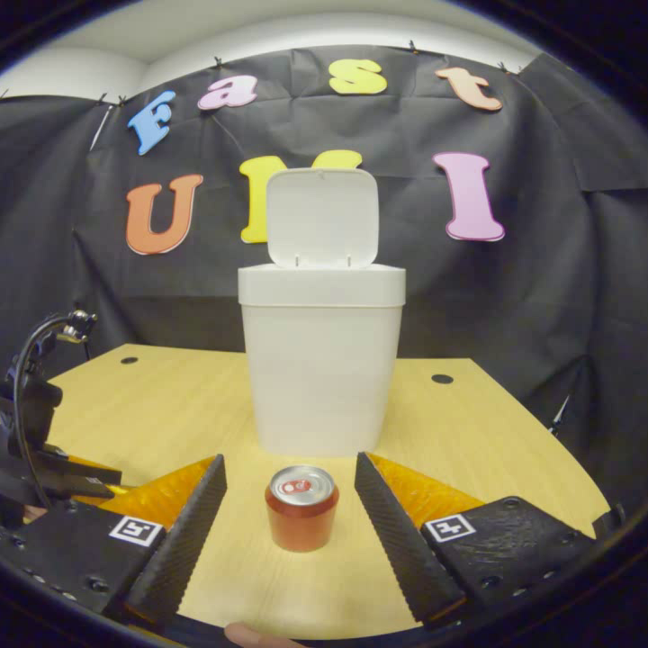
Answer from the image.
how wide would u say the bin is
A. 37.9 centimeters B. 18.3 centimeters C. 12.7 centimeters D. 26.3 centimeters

B

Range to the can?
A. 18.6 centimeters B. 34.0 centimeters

A

